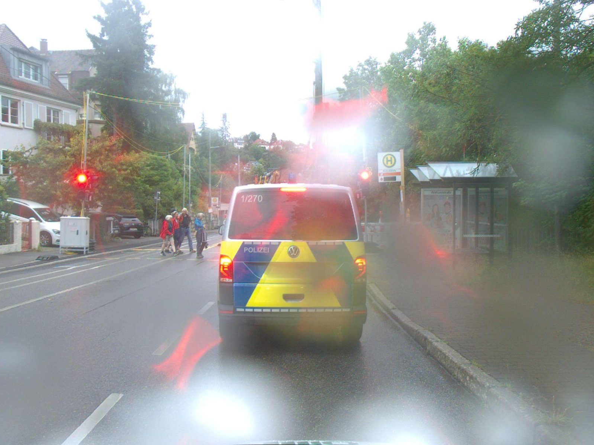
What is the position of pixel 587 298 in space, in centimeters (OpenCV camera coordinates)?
(499, 125, 1046)

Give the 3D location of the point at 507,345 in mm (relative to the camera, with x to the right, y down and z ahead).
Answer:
(2347, 1303, 6767)

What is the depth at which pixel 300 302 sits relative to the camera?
22.9 ft

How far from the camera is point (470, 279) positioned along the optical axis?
1288cm

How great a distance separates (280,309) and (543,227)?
16.1 meters

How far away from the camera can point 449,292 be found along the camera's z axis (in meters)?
11.7

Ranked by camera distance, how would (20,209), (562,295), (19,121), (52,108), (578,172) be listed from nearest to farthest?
(562,295)
(578,172)
(20,209)
(19,121)
(52,108)

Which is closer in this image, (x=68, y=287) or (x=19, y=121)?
(x=68, y=287)

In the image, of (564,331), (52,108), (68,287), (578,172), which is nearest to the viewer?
(564,331)

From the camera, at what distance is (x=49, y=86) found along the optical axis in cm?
3868

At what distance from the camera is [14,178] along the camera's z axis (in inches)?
1283

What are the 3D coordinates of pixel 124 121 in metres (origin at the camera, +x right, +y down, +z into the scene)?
(-13.04, -7.26, 44.76)

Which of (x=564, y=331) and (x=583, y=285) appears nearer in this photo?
(x=564, y=331)

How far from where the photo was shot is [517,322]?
847 cm

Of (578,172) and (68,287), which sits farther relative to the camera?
(578,172)

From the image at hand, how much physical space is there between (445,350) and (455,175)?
29.2 feet

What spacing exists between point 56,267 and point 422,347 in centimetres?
1317

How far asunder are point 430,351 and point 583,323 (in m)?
2.75

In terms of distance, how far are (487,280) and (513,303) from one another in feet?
7.28

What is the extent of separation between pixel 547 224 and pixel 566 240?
0.78 metres

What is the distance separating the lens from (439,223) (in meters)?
19.2

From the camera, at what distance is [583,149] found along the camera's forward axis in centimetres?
1891

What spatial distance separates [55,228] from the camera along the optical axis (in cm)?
2603
